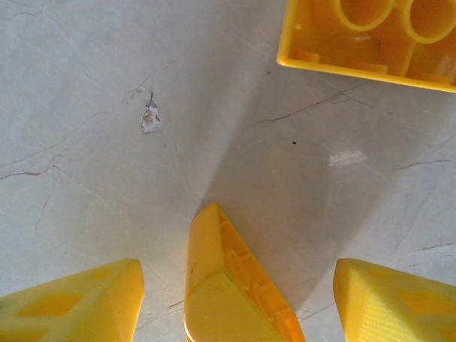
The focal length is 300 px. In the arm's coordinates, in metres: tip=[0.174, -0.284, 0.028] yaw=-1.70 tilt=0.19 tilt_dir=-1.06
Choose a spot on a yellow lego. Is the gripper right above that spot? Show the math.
Yellow lego: pixel (218, 244)
Where the gripper would land: (238, 274)
Error right in the image ~ -0.007 m
Error up in the image ~ 0.019 m
Image right, in the arm's axes = (cos(yaw), sin(yaw)) = (cos(-1.70), sin(-1.70)) = (-0.129, -0.992)
Image up, in the arm's axes = (-sin(yaw), cos(yaw)) = (0.992, -0.129)
Move = error right * image right + error up * image up = -0.007 * (-0.129, -0.992) + 0.019 * (0.992, -0.129) = (0.020, 0.004) m
Target = tip + move = (0.174, -0.284) + (0.020, 0.004) = (0.194, -0.280) m
Length of the move = sqrt(0.020**2 + 0.004**2) = 0.02040 m
Lined up (within 0.02 m)? 0.02040 >= 0.02, so no
